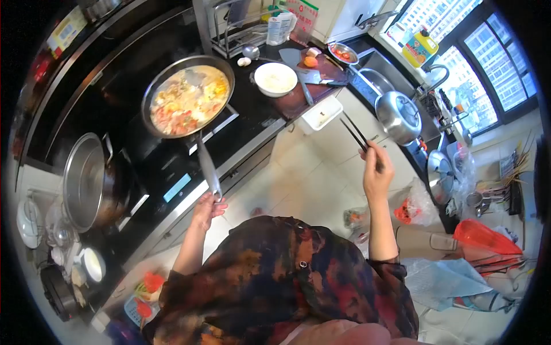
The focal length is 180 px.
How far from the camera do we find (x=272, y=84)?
22.07 inches

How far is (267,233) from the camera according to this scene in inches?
12.17

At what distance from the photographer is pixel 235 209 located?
1.246m

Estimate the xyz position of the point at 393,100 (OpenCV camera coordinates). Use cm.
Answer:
(53.2, -36.4, 62.9)

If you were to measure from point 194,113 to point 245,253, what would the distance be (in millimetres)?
441

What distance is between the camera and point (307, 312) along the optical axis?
0.171 metres

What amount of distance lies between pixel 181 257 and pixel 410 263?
990 mm

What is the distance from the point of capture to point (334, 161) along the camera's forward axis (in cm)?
138.7

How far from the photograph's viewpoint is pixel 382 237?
325 millimetres

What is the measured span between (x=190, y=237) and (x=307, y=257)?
30.3cm

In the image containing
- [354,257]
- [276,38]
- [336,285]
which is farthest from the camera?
[276,38]

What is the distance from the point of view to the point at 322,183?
4.449 ft

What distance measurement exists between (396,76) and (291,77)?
79.5 cm

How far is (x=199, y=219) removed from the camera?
428 mm

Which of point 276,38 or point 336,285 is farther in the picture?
point 276,38

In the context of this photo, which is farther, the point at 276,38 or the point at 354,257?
the point at 276,38

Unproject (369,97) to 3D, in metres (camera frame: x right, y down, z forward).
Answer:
(0.441, -0.391, 0.700)

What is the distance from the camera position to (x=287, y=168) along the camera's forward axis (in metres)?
1.341

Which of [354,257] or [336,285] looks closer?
[336,285]

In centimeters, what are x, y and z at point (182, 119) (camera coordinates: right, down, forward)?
(-29.6, -18.5, 47.1)

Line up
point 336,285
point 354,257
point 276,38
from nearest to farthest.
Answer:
point 336,285
point 354,257
point 276,38

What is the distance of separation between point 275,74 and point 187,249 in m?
0.626

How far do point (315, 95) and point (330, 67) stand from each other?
0.213m
